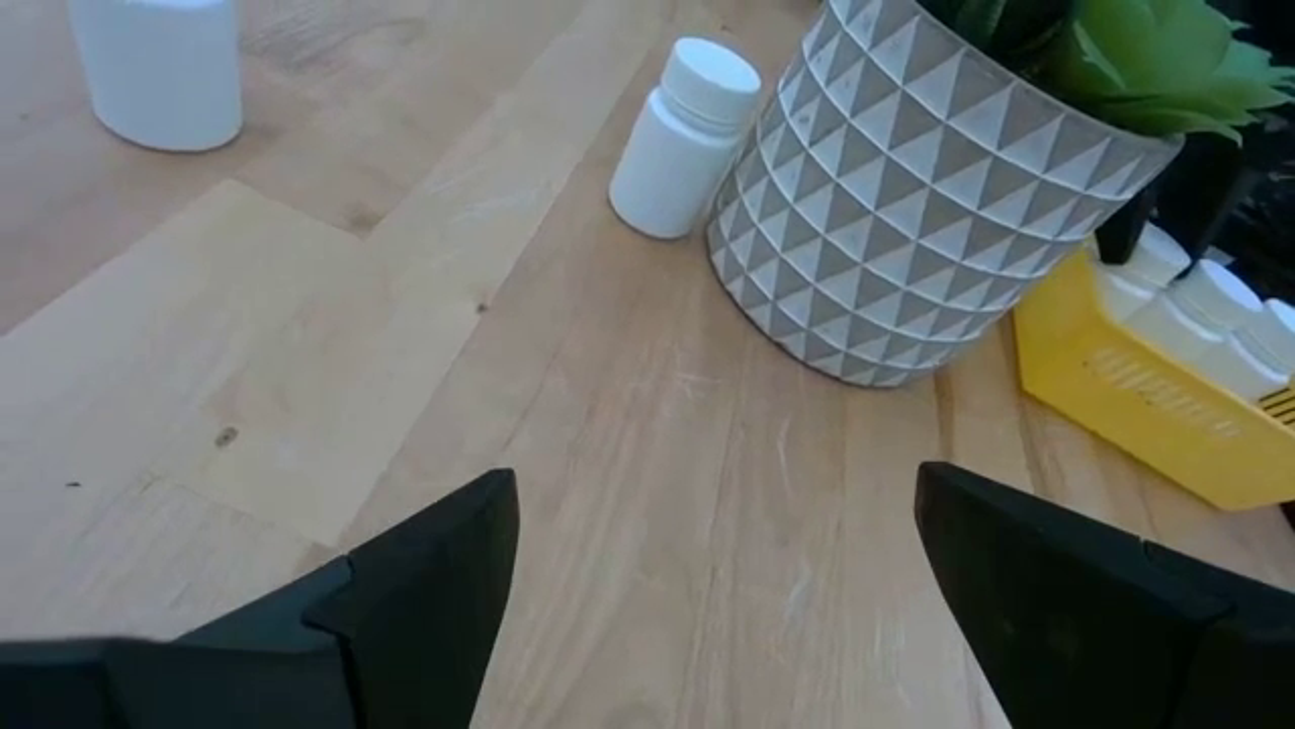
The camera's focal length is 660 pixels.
Q: Would you say the bottle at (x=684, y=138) is narrower than 2 cm? Answer in JSON.
A: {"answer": false}
Q: Left or right: which way does the plant pot at (x=923, y=181) travel to reach the bottle in this shot? Answer in JSON.
A: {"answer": "left"}
